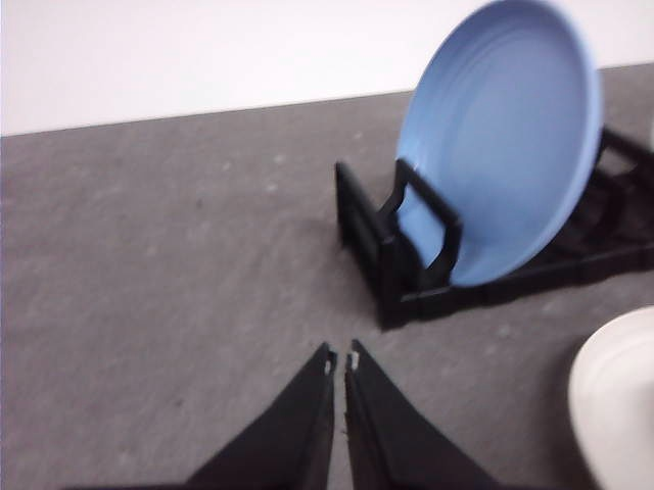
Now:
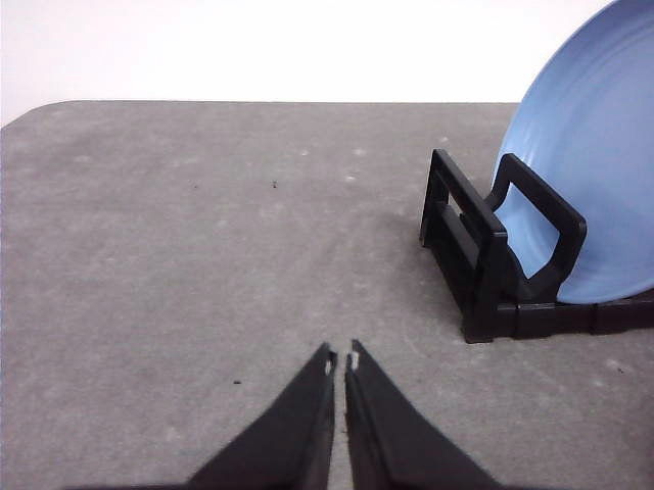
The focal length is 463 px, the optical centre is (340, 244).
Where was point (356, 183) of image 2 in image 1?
[277, 192]
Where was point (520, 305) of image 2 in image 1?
[420, 294]
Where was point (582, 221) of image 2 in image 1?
[460, 216]
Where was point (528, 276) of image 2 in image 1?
[426, 266]
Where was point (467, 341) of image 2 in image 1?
[382, 330]
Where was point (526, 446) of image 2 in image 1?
[431, 414]
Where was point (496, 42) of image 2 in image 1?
[397, 35]
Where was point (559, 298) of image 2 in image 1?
[452, 283]
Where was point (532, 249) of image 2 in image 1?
[429, 241]
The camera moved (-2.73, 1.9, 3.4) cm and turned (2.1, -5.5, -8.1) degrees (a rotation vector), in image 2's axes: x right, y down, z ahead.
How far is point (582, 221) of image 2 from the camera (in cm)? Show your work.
Match in image 1: (460, 216)
Lens distortion: small
With the camera's turn undone = (460, 216) rotated by (-2.1, 5.5, 8.1) degrees = (510, 253)
Parallax in x = 510 - 582 = -72 px
Pixels from centre = 510 - 340 = 170 px
Depth = (focal length * move right - pixels from centre * move ahead) / parallax = (463 * (-2.73) - 170 * 3.4) / (-72) = (-1263.99 - 578) / (-72) = -1841.99 / (-72) = 25.6 cm
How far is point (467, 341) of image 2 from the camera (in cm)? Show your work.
Match in image 1: (382, 330)
Lens distortion: small
With the camera's turn undone = (382, 330) rotated by (-2.1, 5.5, 8.1) degrees = (414, 357)
Parallax in x = 414 - 467 = -53 px
Pixels from centre = 414 - 340 = 74 px
Depth = (focal length * move right - pixels from centre * move ahead) / parallax = (463 * (-2.73) - 74 * 3.4) / (-53) = (-1263.99 - 251.6) / (-53) = -1515.59 / (-53) = 28.6 cm
